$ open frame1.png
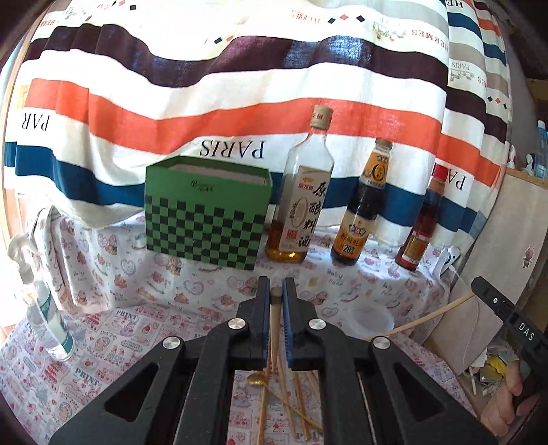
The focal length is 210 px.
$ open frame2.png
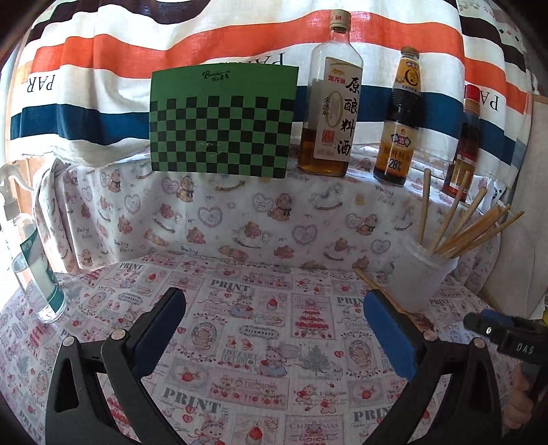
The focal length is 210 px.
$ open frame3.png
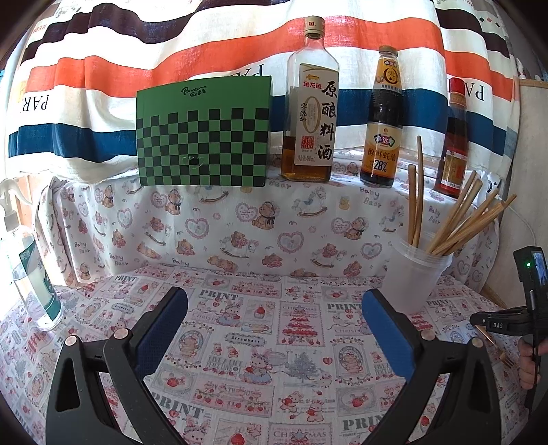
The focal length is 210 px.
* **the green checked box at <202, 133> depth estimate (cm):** 21
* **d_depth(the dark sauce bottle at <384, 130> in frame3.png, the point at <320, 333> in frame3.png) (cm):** 4
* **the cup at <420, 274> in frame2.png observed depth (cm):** 22
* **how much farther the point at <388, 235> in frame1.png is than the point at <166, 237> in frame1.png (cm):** 6
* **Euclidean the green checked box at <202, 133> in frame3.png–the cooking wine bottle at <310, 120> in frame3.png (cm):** 13
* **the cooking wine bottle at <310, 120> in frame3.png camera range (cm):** 24
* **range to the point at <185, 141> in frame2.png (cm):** 22
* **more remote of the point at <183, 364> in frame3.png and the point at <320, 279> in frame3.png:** point at <320, 279> in frame3.png
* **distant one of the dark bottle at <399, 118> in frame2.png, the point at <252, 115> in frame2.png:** dark bottle at <399, 118> in frame2.png
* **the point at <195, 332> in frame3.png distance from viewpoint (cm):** 21
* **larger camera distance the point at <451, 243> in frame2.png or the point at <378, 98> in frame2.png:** point at <378, 98> in frame2.png
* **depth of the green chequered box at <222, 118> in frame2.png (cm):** 20
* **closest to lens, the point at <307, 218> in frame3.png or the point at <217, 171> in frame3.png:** point at <217, 171> in frame3.png
